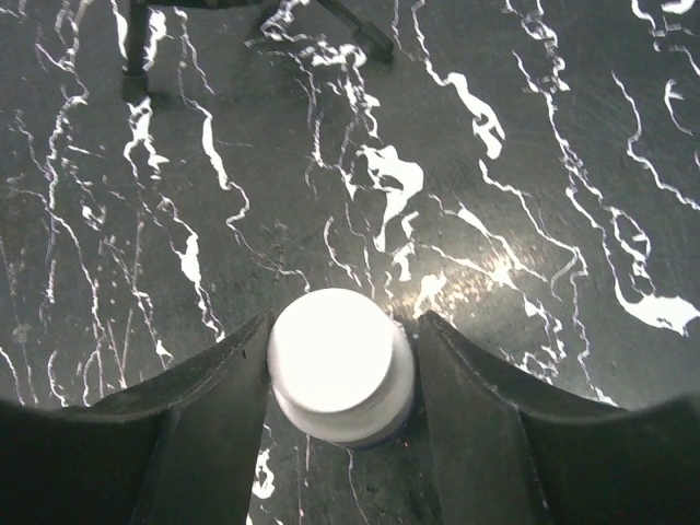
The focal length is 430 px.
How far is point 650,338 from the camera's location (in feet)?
0.622

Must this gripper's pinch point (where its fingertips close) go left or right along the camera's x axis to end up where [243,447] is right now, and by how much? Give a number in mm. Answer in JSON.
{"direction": "left", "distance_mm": 25}

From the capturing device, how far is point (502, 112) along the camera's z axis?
0.722 ft

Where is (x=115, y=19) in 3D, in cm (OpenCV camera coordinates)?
(-16.1, -17.0, 29.0)

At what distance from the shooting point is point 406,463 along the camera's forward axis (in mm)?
205

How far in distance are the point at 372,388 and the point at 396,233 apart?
111 mm

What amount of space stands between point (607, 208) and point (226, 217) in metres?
0.198

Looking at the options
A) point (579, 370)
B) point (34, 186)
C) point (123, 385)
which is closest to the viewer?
point (579, 370)

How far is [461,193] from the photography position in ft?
0.717

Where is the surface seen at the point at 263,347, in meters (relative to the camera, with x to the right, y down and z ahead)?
(-0.026, 0.024, 0.130)

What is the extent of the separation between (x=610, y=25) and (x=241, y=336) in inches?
9.25

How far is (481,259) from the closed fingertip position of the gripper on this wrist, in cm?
9.4

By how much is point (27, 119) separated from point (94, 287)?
5.40 inches

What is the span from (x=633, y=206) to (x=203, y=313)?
226mm

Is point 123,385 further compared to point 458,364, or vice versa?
point 123,385

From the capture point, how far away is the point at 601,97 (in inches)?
8.26

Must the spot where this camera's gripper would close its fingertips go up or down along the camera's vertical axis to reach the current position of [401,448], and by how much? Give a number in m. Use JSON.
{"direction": "down", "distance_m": 0.068}

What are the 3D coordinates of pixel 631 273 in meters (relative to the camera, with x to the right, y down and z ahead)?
(0.129, 0.003, 0.195)

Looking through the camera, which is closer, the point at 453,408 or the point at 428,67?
the point at 453,408

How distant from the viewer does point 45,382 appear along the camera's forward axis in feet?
0.848

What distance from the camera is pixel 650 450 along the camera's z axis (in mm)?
41

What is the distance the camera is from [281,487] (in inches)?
8.53

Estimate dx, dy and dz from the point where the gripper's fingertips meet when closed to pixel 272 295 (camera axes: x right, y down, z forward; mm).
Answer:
(-41, -4, 84)

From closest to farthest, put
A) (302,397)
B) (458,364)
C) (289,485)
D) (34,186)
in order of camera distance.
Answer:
1. (458,364)
2. (302,397)
3. (289,485)
4. (34,186)

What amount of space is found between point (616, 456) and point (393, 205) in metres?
0.188

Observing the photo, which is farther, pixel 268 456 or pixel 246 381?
pixel 268 456

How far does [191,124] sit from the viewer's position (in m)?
0.262
